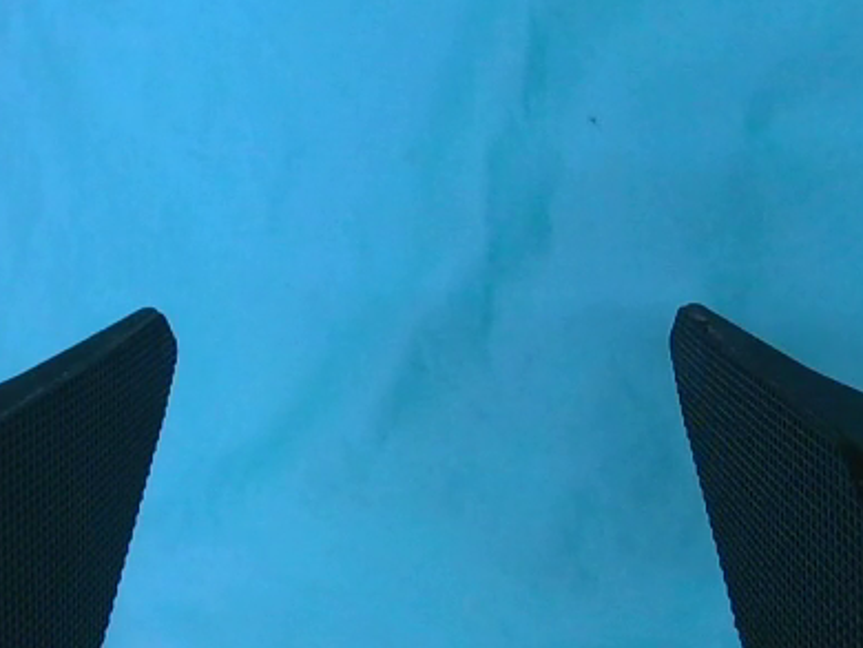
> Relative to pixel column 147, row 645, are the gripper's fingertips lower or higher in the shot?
higher
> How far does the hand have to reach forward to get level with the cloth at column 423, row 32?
142 millimetres
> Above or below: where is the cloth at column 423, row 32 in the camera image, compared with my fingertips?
above
